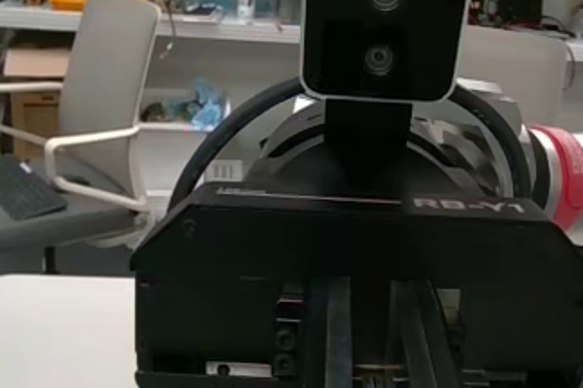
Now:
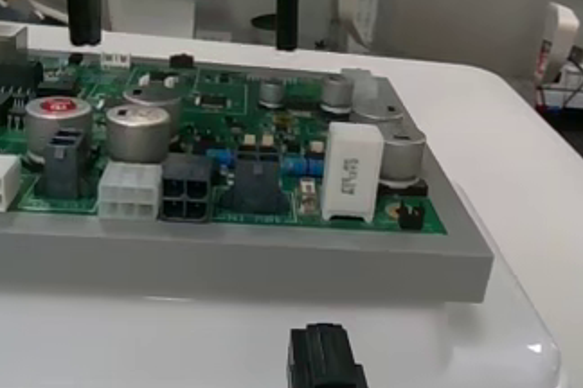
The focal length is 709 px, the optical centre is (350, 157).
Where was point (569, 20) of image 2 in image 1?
hidden
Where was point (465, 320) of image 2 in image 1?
out of view
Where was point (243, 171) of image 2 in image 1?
out of view
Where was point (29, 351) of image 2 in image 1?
out of view
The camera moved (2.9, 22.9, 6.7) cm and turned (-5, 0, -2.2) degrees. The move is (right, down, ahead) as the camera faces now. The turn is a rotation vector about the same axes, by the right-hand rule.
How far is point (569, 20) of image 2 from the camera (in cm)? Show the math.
Same point in image 1: hidden, so can't triangulate
Estimated depth ≈ 160.3 cm
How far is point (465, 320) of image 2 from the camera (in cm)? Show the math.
Same point in image 1: out of view, so can't triangulate
Estimated depth ≈ 20.6 cm
